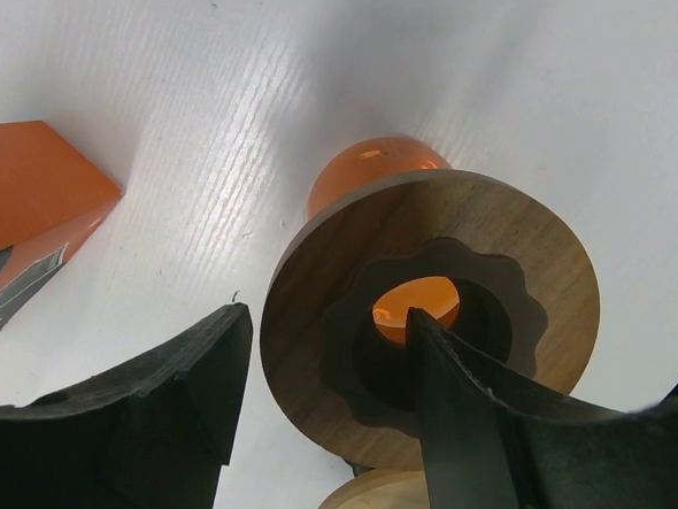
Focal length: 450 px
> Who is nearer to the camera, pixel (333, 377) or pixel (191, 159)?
pixel (333, 377)
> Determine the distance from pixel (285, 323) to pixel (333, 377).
2.3 cm
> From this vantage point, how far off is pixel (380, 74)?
23.5 cm
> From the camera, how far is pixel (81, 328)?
28.2 cm
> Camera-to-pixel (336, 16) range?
22.4 cm
